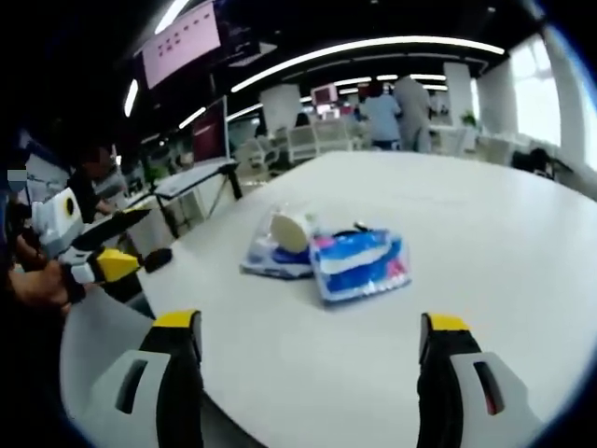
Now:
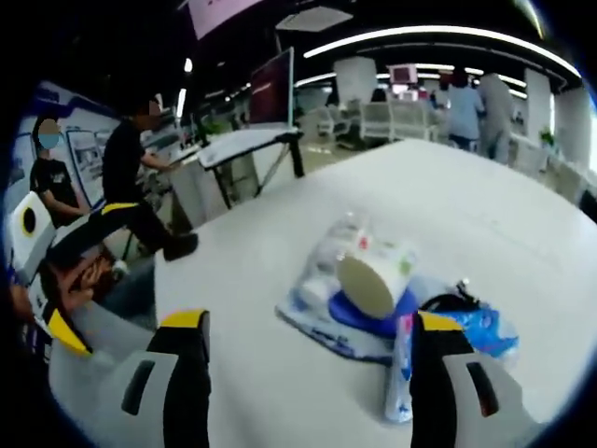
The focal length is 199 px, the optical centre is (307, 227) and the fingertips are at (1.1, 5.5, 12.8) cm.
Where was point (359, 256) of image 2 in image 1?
[281, 215]
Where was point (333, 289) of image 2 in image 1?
[274, 247]
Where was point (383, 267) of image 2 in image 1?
[297, 217]
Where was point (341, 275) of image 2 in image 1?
[275, 235]
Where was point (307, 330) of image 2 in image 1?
[261, 272]
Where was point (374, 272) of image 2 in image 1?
[290, 220]
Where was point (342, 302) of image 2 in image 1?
[281, 252]
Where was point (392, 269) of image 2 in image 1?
[302, 218]
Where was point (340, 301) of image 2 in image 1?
[279, 252]
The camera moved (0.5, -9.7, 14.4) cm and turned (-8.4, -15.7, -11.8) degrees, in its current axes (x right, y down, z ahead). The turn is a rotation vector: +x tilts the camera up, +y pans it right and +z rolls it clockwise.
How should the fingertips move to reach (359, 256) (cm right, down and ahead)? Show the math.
Same point in image 1: (281, 215)
Lens distortion: small
With the camera's turn undone = (281, 215) rotated by (8.4, 15.7, 11.8) degrees = (342, 186)
Shift in y = 186 − 256 = -70 px
Pixels from centre = 186 − 227 = -41 px
Depth = (focal length × move down − pixels from centre × move ahead) / shift = (199 × (-9.7) − (-41) × 14.4) / (-70) = (-1930.3 − (-590.4)) / (-70) = -1339.9 / (-70) = 19.1 cm
Right of the camera = (x − centre x) × depth / focal length = (359 − 307) × 19.1 / 199 = 5.0 cm
Down from the camera = (y − centre y) × depth / focal length = (256 − 227) × 19.1 / 199 = 2.8 cm
From the fingertips = (right, down, depth) − fingertips = (5.0, 2.8, 19.1) − (1.1, 5.5, 12.8) = (3.9, -2.7, 6.3) cm
If I closed now, would that point be between the fingertips? no
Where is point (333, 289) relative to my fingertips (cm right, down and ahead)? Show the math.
Same point in image 1: (274, 247)
Lens distortion: small
With the camera's turn undone = (274, 247) rotated by (8.4, 15.7, 11.8) degrees = (328, 216)
Shift in y = 216 − 289 = -73 px
Pixels from centre = 216 − 227 = -11 px
Depth = (focal length × move down − pixels from centre × move ahead) / shift = (199 × (-9.7) − (-11) × 14.4) / (-73) = (-1930.3 − (-158.4)) / (-73) = -1771.9 / (-73) = 24.3 cm
Right of the camera ≈ 3.3 cm
Down from the camera ≈ 7.8 cm
From the fingertips = (right, down, depth) − fingertips = (3.3, 7.8, 24.3) − (1.1, 5.5, 12.8) = (2.2, 2.3, 11.5) cm
If I closed now, would that point be between the fingertips? no
